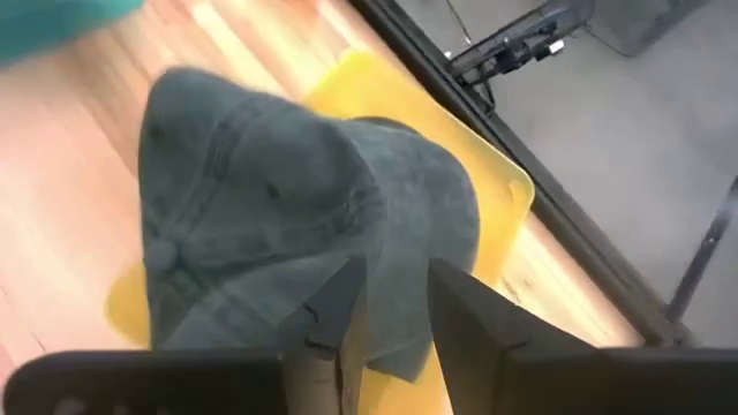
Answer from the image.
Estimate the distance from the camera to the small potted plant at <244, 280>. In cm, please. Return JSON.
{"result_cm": null}
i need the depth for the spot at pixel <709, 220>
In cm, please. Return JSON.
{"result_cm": 172.7}
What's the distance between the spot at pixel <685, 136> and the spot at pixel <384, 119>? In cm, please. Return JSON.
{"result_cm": 224.9}
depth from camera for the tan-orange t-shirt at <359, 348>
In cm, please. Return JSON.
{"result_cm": null}
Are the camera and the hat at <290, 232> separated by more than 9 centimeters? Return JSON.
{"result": true}
